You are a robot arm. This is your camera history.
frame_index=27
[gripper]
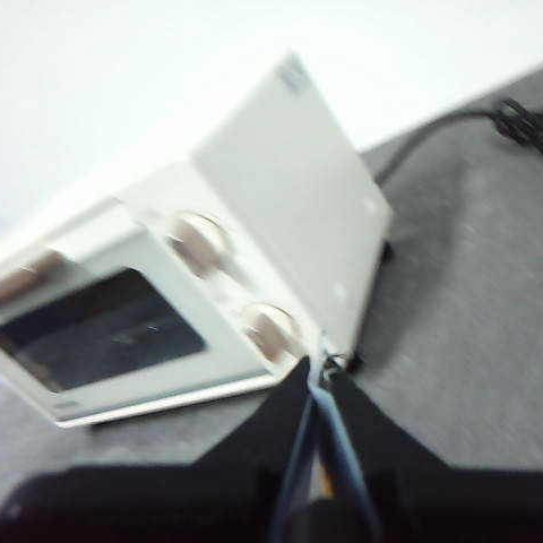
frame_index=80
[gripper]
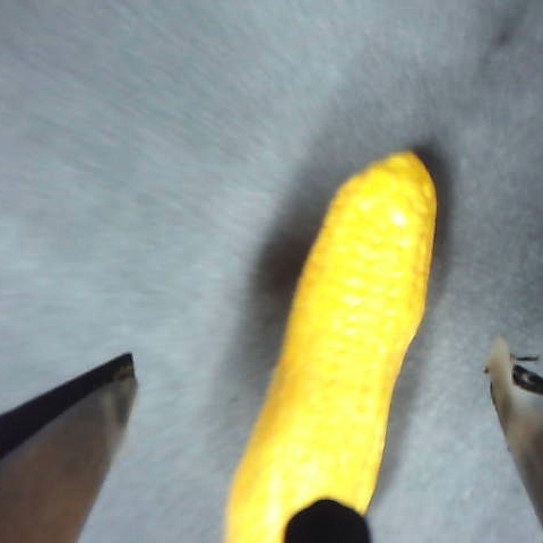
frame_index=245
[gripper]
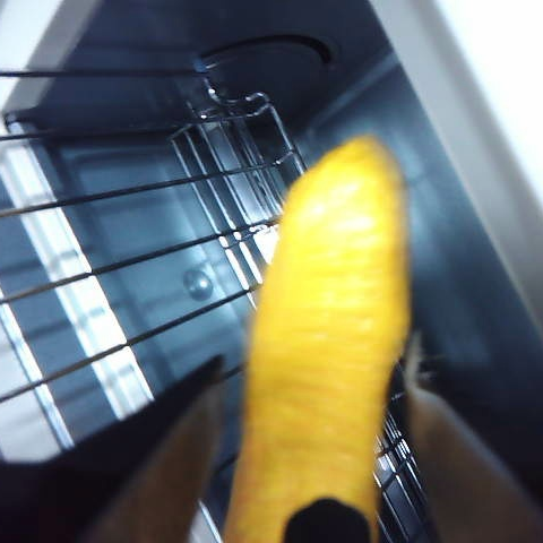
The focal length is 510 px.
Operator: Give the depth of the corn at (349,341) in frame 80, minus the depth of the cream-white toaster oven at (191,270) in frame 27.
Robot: -6.5 inches
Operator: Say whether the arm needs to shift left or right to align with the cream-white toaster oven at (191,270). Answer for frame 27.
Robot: Left
